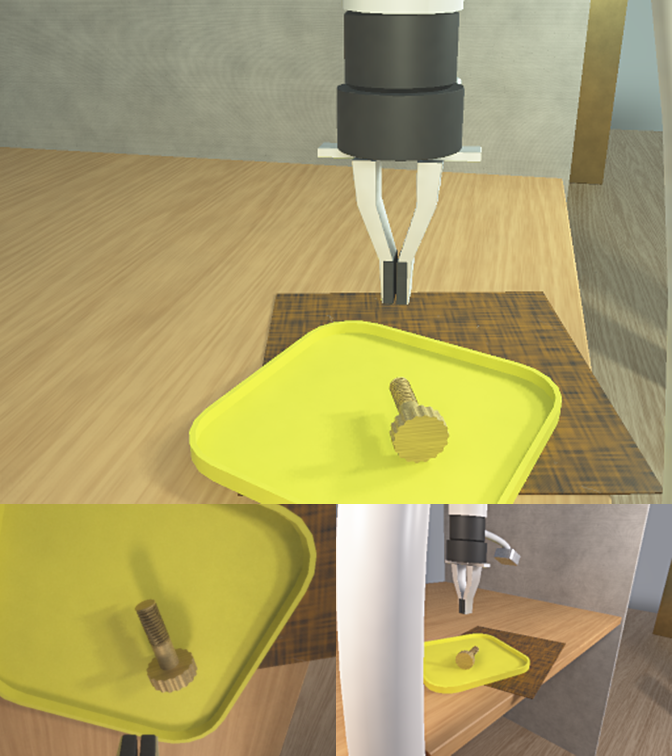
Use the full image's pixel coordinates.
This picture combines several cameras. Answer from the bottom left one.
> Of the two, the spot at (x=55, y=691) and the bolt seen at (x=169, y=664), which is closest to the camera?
bolt seen at (x=169, y=664)
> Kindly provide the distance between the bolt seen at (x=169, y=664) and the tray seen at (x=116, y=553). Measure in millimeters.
91
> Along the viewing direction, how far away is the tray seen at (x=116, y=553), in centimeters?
20.1
